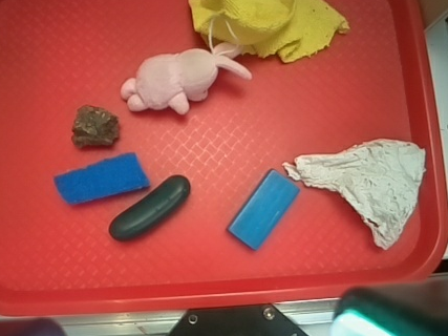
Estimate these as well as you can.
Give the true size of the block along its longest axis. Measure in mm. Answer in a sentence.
I'd put the block at 61 mm.
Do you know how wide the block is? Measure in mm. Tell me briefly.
Best guess: 29 mm.
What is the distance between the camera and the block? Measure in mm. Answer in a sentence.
I'd say 269 mm.
